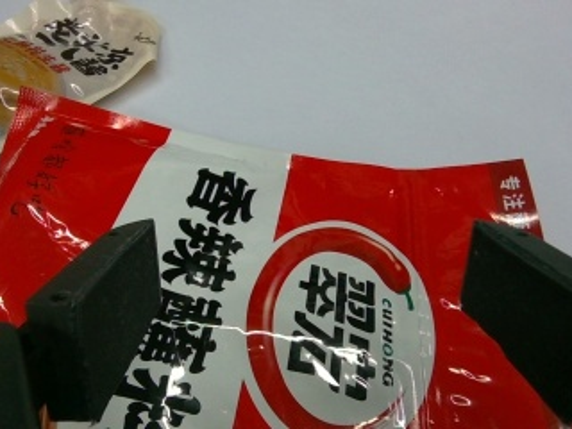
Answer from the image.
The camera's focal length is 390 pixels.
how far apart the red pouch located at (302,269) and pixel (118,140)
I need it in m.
0.094m
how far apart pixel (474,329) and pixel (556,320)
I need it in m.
0.066m
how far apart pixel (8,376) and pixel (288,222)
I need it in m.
0.118m
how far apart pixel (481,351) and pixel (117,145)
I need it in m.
0.155m
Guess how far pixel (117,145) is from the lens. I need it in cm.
15.8cm
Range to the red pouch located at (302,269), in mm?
146mm
